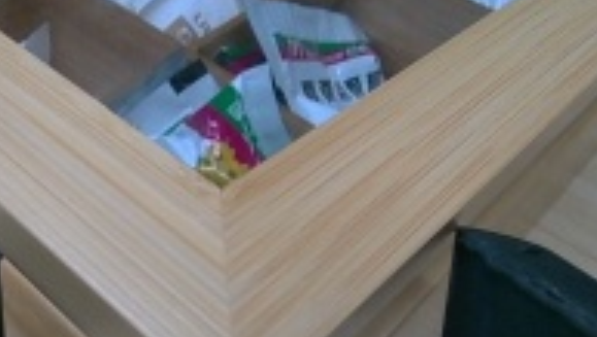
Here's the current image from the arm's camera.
Input: From the camera's point of view, is the surface at (388, 4) more than 10 centimeters away?
Output: yep
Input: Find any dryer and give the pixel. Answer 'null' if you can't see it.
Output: null
Input: Give a pixel on any sachets, and its distance along the optical axis in centimeters. Answer 'null' if you can't see it.
Output: (214, 106), 15.8 centimeters
Input: Could you estimate how far the surface at (47, 242) is from the camera? Measure in centimeters. Number only.
Output: 7.6
